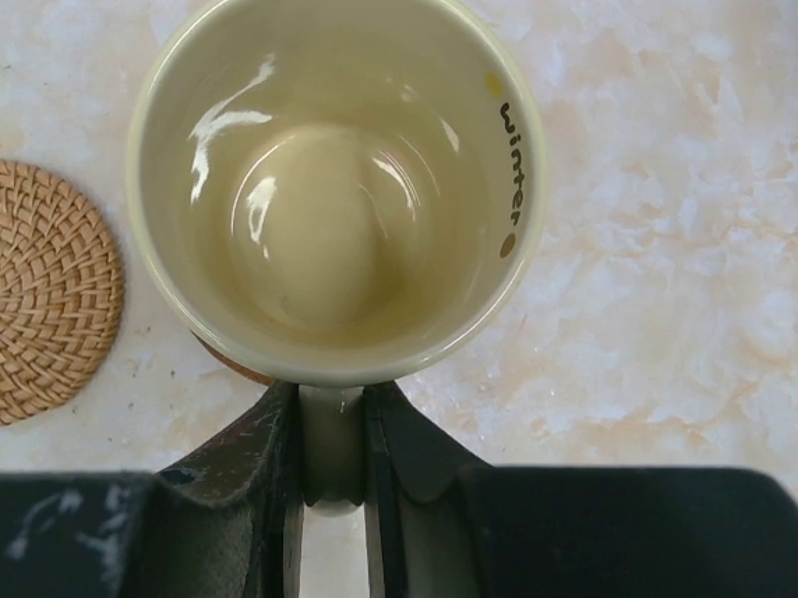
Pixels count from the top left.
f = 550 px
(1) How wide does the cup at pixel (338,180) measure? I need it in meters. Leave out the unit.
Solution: 0.078
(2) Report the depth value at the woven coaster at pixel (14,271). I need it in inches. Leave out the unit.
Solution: 7.5
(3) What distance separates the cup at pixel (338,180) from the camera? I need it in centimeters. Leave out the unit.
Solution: 13.7
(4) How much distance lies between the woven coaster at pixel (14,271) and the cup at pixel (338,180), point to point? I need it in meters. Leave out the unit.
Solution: 0.129
